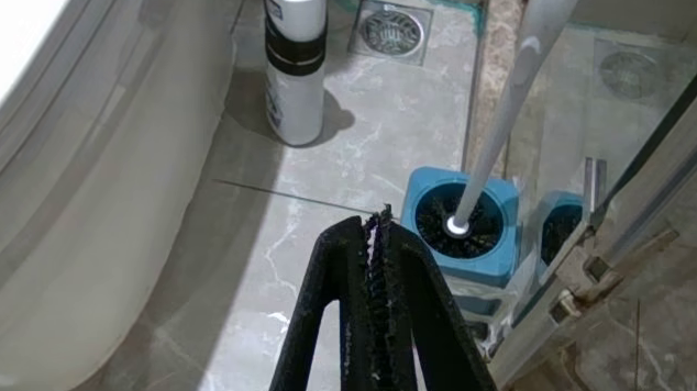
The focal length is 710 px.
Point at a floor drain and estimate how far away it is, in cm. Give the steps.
Pixel: (389, 26)
Edge pixels: (361, 32), (421, 32)
Apparent size = 421 - 361 = 60 px
True size ≈ 7.5 cm
Distance = focal length * true size / apparent size = 710 * 7.5 / 60 = 88.8 cm
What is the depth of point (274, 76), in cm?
71.3
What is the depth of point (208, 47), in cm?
75.8
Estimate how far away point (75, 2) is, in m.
0.37
